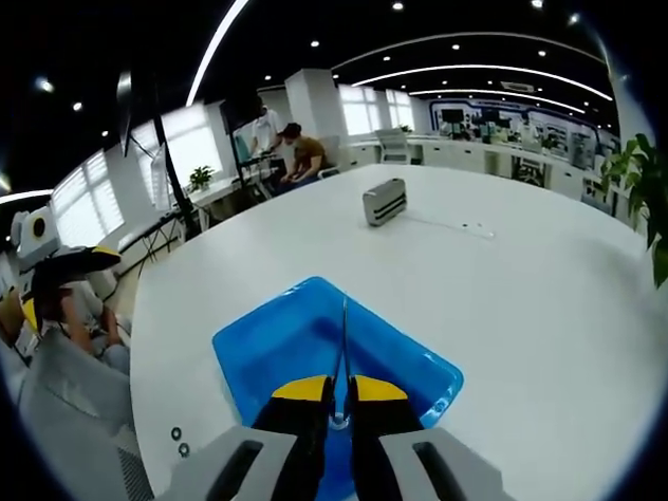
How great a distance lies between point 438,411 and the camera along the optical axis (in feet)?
0.285

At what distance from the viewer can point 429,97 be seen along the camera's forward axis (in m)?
5.542

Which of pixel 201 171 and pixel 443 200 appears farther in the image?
pixel 201 171

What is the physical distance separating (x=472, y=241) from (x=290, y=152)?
2250 millimetres

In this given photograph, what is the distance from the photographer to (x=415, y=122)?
19.401ft

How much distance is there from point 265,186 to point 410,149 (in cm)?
189.5

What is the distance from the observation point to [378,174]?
33.18 inches

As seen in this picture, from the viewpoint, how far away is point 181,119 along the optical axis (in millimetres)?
2926

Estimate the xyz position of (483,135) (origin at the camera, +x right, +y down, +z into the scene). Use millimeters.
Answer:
(3397, -2745, 3800)

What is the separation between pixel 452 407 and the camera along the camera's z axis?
0.122 metres

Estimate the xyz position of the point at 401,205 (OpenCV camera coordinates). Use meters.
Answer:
(0.139, -0.095, 0.446)

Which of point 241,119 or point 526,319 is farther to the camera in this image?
point 241,119

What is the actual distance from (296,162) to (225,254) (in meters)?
1.970

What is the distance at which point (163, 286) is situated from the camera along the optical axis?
0.389 meters

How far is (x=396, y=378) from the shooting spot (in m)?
0.150

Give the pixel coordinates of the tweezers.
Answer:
(345, 330)

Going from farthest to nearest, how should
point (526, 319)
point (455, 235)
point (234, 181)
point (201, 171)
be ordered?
point (201, 171) → point (234, 181) → point (455, 235) → point (526, 319)

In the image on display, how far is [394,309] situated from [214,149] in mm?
4598
